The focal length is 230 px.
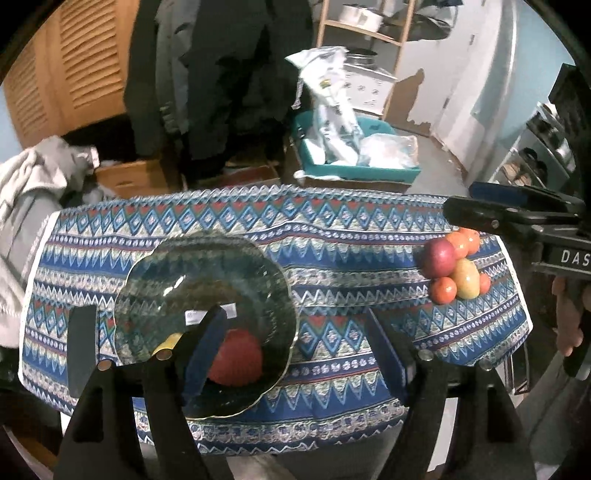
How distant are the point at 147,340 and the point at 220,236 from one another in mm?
187

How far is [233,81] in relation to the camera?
40.0 cm

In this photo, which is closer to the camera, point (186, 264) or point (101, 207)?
point (186, 264)

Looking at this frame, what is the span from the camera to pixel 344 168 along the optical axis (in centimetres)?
51.4

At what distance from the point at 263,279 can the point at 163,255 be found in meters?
0.153

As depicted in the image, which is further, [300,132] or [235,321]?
[300,132]

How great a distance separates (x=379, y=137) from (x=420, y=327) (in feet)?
1.634

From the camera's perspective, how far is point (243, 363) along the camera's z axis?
20.9 centimetres

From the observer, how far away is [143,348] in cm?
24.6

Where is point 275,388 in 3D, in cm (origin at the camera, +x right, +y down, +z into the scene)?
(-2.3, 17.3, 24.4)

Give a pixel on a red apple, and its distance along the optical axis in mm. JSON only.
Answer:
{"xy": [439, 257], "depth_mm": 328}

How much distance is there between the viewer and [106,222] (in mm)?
317

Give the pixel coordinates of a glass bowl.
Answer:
[177, 266]

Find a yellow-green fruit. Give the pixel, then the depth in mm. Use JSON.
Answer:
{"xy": [168, 341], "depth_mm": 220}

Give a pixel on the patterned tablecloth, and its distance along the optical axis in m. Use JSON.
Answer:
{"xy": [332, 236], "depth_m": 0.371}

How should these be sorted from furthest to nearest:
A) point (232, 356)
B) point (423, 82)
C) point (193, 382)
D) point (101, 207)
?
1. point (423, 82)
2. point (101, 207)
3. point (232, 356)
4. point (193, 382)

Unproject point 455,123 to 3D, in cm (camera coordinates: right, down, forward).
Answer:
(130.4, -101.8, 126.8)

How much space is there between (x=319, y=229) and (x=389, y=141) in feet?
1.313

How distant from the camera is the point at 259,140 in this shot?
0.630 metres

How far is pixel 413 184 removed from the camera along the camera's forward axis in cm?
112.2

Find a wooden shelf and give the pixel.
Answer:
(362, 31)

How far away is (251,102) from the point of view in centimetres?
51.3
